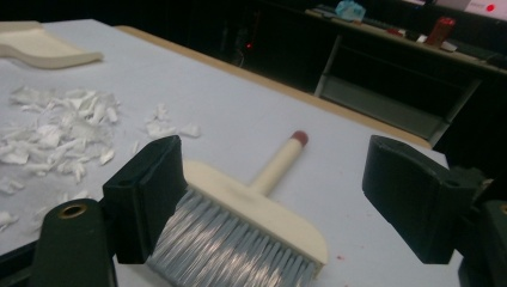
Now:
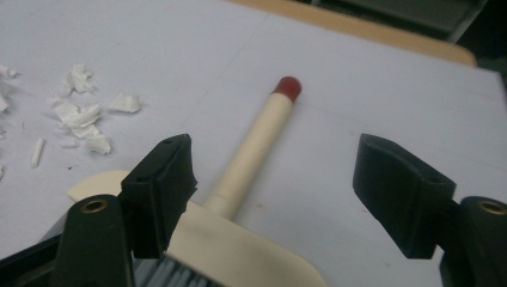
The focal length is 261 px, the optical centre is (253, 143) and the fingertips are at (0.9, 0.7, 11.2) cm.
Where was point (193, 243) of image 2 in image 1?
[240, 201]
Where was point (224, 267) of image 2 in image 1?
[260, 216]
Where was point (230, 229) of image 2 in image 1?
[265, 200]
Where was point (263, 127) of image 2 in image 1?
[283, 156]
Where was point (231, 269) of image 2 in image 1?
[265, 218]
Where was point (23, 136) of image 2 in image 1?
[125, 138]
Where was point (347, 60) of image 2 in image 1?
[339, 130]
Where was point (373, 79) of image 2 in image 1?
[357, 144]
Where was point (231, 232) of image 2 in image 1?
[266, 202]
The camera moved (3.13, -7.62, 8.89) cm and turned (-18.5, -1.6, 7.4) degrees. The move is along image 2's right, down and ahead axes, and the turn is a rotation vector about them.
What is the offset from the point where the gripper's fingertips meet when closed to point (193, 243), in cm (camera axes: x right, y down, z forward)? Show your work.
In image 1: (240, 201)
Lens distortion: small
Without the rotation = (240, 201) rotated by (18.5, 1.6, -7.4) degrees = (250, 117)
Disparity in y = 117 − 243 = -126 px
Pixels from centre = 117 − 143 = -26 px
Depth = (focal length × move down − pixels from centre × move ahead) ÷ disparity = (261 × (-7.62) − (-26) × 8.89) ÷ (-126) = (-1988.82 − (-231.14)) ÷ (-126) = -1757.68 ÷ (-126) = 13.9 cm
Right of the camera = (x − centre x) × depth ÷ focal length = (193 − 253) × 13.9 ÷ 261 = -3.2 cm
Down from the camera = (y − centre y) × depth ÷ focal length = (243 − 143) × 13.9 ÷ 261 = 5.3 cm
From the fingertips = (right, down, depth) − fingertips = (-3.2, 5.3, 13.9) − (0.9, 0.7, 11.2) = (-4.1, 4.6, 2.7) cm
Would the fingertips close on that exact spot? no
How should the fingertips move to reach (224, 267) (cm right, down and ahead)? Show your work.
In image 1: (260, 216)
Lens distortion: small
Without the rotation = (260, 216) rotated by (18.5, 1.6, -7.4) degrees = (271, 128)
Disparity in y = 128 − 267 = -139 px
Pixels from centre = 128 − 143 = -15 px
Depth = (focal length × move down − pixels from centre × move ahead) ÷ disparity = (261 × (-7.62) − (-15) × 8.89) ÷ (-139) = (-1988.82 − (-133.35)) ÷ (-139) = -1855.47 ÷ (-139) = 13.3 cm
Right of the camera = (x − centre x) × depth ÷ focal length = (224 − 253) × 13.3 ÷ 261 = -1.5 cm
Down from the camera = (y − centre y) × depth ÷ focal length = (267 − 143) × 13.3 ÷ 261 = 6.3 cm
From the fingertips = (right, down, depth) − fingertips = (-1.5, 6.3, 13.3) − (0.9, 0.7, 11.2) = (-2.4, 5.6, 2.1) cm
Would the fingertips close on that exact spot? no
